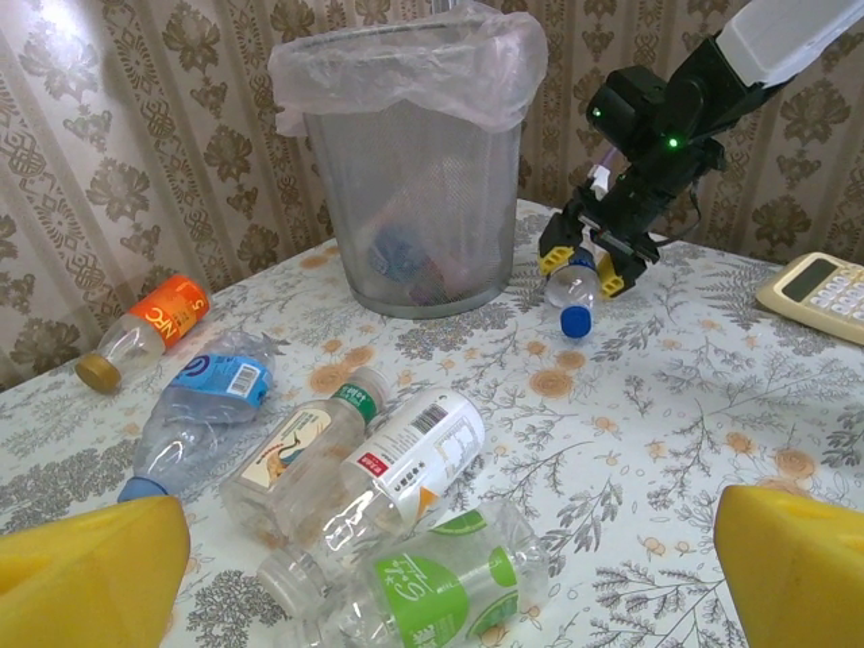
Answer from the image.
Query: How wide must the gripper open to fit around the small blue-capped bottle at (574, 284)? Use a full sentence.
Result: Measured across, the small blue-capped bottle at (574, 284) comes to 5.6 centimetres.
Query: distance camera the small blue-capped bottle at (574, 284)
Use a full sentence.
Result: The small blue-capped bottle at (574, 284) appears at a camera distance of 55.6 centimetres.
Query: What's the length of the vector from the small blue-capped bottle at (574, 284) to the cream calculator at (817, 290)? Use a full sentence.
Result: The cream calculator at (817, 290) lies at a distance from the small blue-capped bottle at (574, 284) of about 25.4 centimetres.
